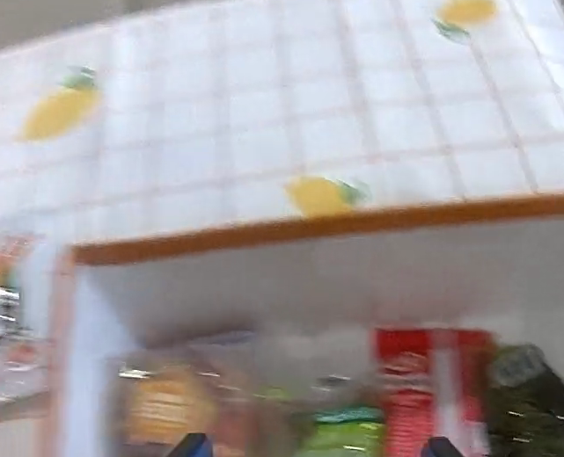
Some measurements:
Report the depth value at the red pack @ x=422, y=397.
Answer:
32.1 centimeters
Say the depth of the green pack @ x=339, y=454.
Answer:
29.3 centimeters
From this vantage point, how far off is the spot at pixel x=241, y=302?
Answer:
32.4 centimeters
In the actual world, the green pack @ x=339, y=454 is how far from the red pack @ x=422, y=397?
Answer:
5.7 centimeters
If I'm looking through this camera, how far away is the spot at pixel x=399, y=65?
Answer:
47.8 centimeters
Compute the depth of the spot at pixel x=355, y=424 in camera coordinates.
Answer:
29.8 centimeters
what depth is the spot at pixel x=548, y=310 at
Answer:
34.8 centimeters
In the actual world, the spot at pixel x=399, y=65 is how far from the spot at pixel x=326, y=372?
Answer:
24.6 centimeters
